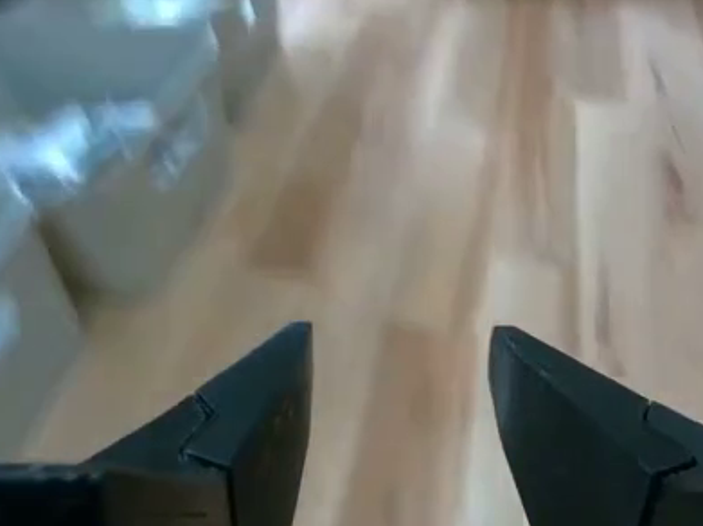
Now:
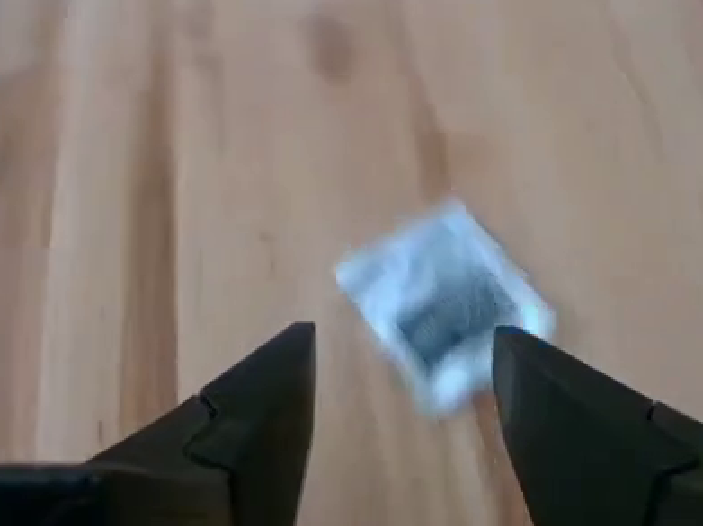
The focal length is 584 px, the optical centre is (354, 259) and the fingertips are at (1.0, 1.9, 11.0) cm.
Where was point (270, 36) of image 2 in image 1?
[674, 359]
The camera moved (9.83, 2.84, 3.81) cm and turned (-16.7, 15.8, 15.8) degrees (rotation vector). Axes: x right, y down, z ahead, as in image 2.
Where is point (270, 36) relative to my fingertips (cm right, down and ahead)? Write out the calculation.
Same point in image 1: (674, 359)
Lens distortion: small
Corrected for the turn = (674, 359) rotated by (16.7, -15.8, -15.8) degrees = (482, 125)
Disparity in x = 482 − 270 = 212 px
Pixels from centre = 482 − 354 = 128 px
Depth = (focal length × move right − pixels from centre × move ahead) / disparity = (584 × 9.83 − 128 × 3.81) / 212 = (5740.72 − 487.68) / 212 = 5253.04 / 212 = 24.8 cm
Right of the camera = (x − centre x) × depth / focal length = (270 − 354) × 24.8 / 584 = -3.6 cm
Down from the camera = (y − centre y) × depth / focal length = (36 − 259) × 24.8 / 584 = -9.5 cm
From the fingertips = (right, down, depth) − fingertips = (-3.6, -9.5, 24.8) − (1.0, 1.9, 11.0) = (-4.6, -11.4, 13.8) cm
Is that point where the fingertips would close? no
